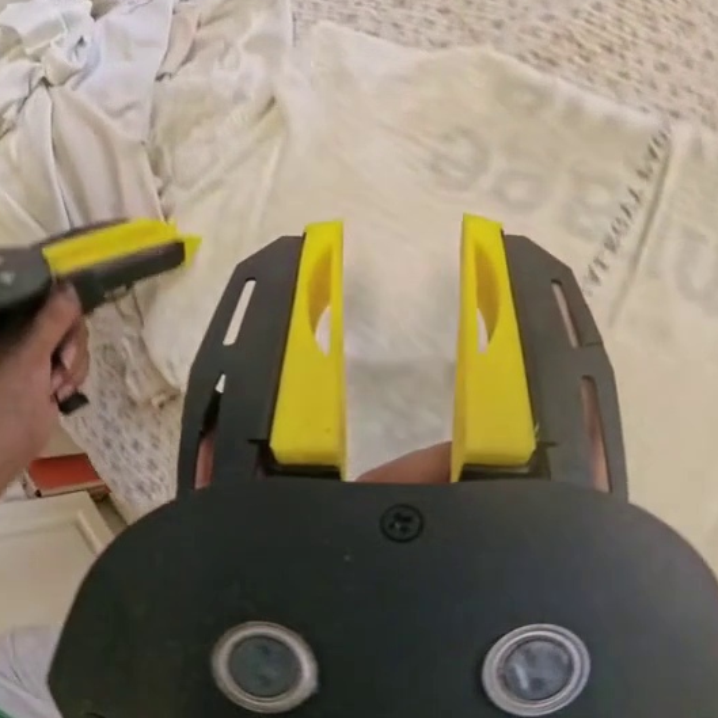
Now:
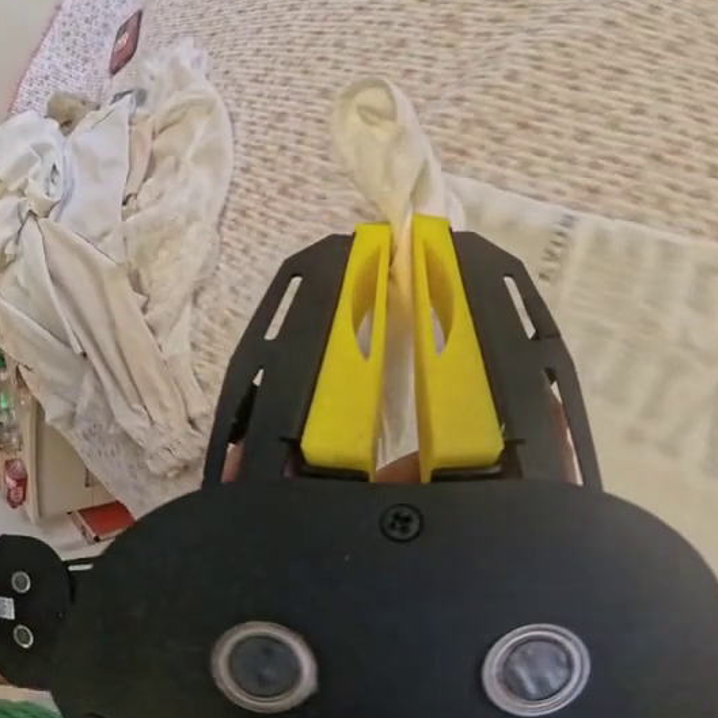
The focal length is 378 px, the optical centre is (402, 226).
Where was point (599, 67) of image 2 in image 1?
[672, 16]
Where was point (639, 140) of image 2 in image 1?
[711, 79]
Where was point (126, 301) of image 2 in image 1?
[141, 181]
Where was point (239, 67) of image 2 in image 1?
out of view
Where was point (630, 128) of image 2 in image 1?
[702, 68]
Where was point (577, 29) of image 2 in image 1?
out of view
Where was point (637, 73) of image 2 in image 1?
[704, 29]
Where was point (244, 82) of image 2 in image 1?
out of view
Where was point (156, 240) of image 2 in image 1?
[192, 116]
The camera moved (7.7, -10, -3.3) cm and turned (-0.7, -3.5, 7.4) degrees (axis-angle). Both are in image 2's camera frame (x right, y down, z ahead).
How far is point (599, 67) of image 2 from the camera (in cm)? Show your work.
Match in image 1: (672, 16)
Lens distortion: too large to triangulate
Depth by eye ≈ 29.3 cm
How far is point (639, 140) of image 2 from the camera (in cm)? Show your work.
Match in image 1: (711, 79)
Lens distortion: too large to triangulate
Depth by eye ≈ 26.8 cm
